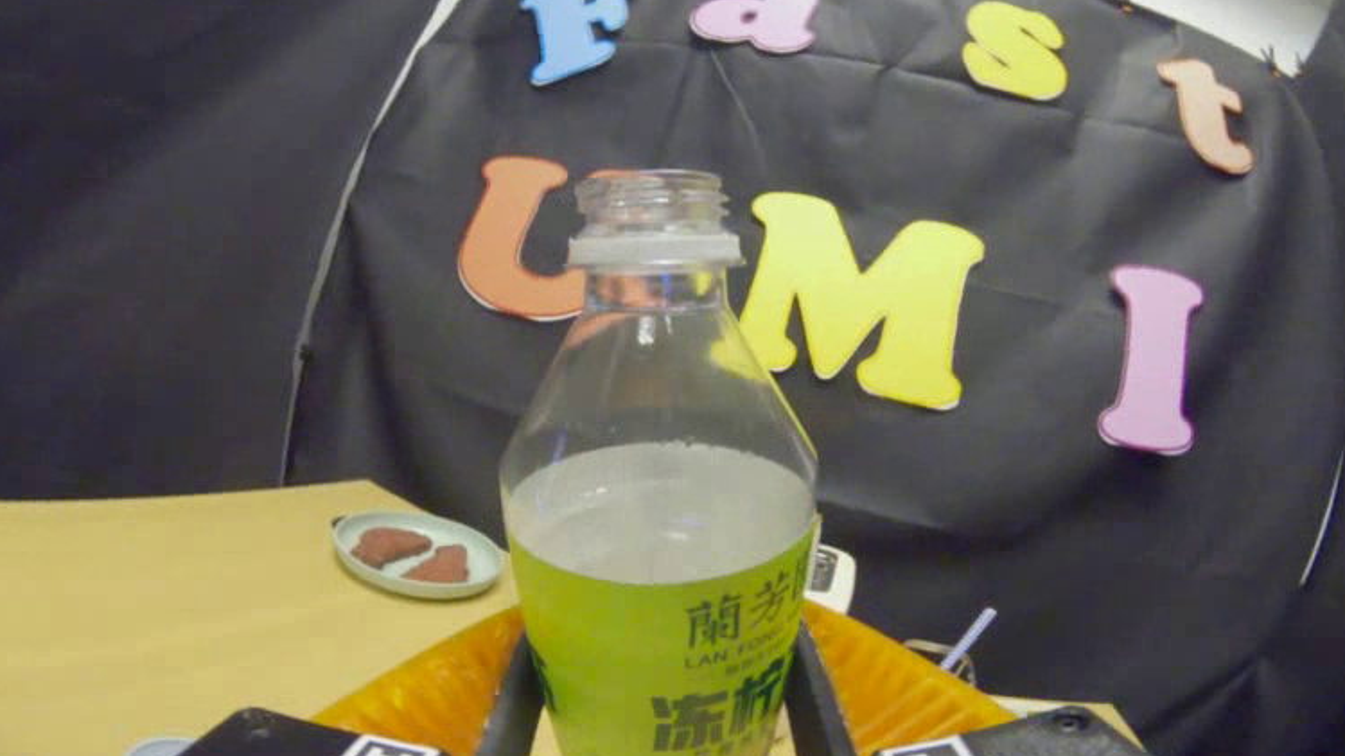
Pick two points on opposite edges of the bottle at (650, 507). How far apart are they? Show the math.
Physical size ≈ 5.8 cm
Edge pixels: (503, 507), (814, 507)
Size in pixels = 814 - 503 = 311 px
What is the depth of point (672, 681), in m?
0.098
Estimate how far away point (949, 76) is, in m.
0.733
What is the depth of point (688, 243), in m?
0.101
